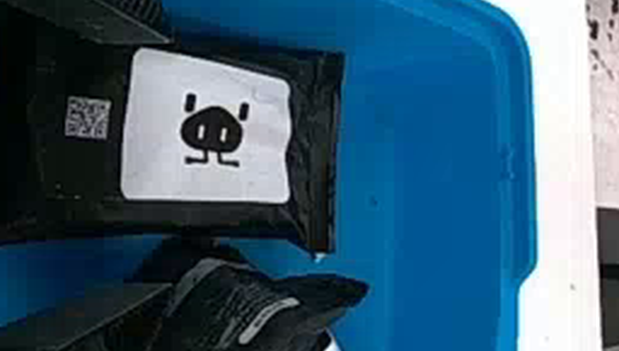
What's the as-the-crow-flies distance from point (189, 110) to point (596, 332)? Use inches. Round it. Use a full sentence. As the crow flies, point (189, 110) to point (596, 332) is 13 inches.
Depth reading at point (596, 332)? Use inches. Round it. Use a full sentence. The depth of point (596, 332) is 14 inches.
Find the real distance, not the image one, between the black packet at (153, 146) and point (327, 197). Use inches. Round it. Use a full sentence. As the crow flies, the black packet at (153, 146) to point (327, 197) is 3 inches.
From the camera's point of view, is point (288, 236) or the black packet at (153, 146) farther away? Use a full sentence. Of the black packet at (153, 146) and point (288, 236), the more remote from the camera is point (288, 236).
